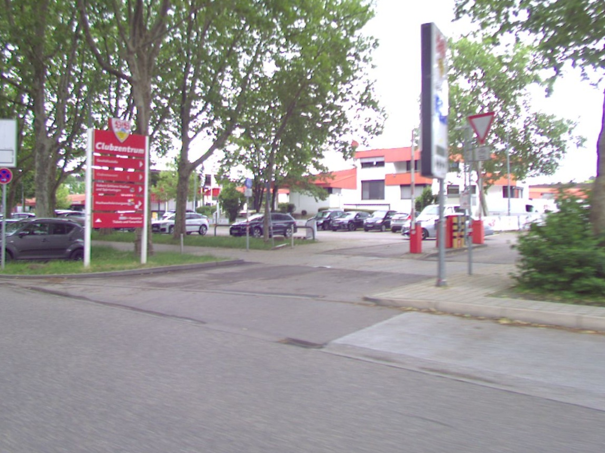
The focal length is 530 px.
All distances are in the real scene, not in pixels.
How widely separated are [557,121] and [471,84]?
6344mm

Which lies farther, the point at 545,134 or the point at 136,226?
the point at 545,134

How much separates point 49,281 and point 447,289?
9.05 metres

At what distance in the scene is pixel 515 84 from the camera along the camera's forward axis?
33.9 metres

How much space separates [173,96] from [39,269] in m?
26.4

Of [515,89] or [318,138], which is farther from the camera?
[515,89]

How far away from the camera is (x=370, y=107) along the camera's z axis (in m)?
23.4

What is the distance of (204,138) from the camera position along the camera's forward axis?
30749 millimetres

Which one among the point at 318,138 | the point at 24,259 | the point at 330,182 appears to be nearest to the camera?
the point at 24,259

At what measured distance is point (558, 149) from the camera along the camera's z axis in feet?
123

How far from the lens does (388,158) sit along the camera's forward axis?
55805 mm

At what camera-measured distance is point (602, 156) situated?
29.9 feet

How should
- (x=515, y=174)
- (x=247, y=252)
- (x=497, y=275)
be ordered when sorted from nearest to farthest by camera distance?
(x=497, y=275) < (x=247, y=252) < (x=515, y=174)

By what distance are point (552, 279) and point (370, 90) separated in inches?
641

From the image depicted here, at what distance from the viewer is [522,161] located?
3789 cm

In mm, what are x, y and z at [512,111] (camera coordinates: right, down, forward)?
(13841, -7422, 34949)

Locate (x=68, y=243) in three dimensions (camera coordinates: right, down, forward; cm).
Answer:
(-761, 51, 1696)

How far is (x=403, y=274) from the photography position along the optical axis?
13.8 m

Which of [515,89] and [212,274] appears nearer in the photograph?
[212,274]

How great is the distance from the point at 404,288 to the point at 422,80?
12.6 feet

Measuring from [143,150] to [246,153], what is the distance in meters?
38.9

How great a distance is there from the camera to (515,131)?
1610 inches

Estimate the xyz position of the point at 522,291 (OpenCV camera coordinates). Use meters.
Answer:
(3.93, 1.12, 9.68)
